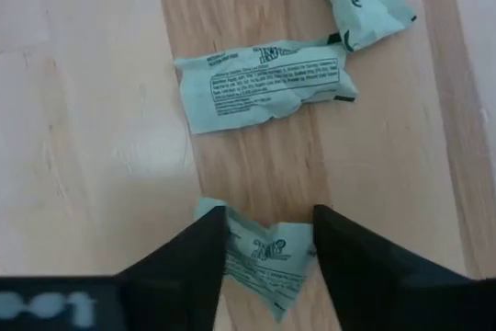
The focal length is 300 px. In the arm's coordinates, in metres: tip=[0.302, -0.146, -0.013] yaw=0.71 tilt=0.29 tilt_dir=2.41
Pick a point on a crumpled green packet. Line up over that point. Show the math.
Crumpled green packet: at (260, 260)
Spot straight below the gripper: (272, 220)
Offset right in the picture ≈ -0.005 m
Offset up in the picture ≈ -0.014 m
Picture right, in the arm's axes = (cos(yaw), sin(yaw)) = (cos(0.71), sin(0.71)) = (0.758, 0.652)
Picture up, in the arm's axes = (-sin(yaw), cos(yaw)) = (-0.652, 0.758)
Move = offset right · picture right + offset up · picture up = -0.005 · (0.758, 0.652) + (-0.014) · (-0.652, 0.758) = (0.005, -0.014) m
New position = tip + move = (0.302, -0.146) + (0.005, -0.014) = (0.307, -0.160) m
Distance to move = √(0.005² + (-0.014)²) = 0.015 m
Lined up before moving (within 0.02 m)? 0.015 < 0.02, so yes
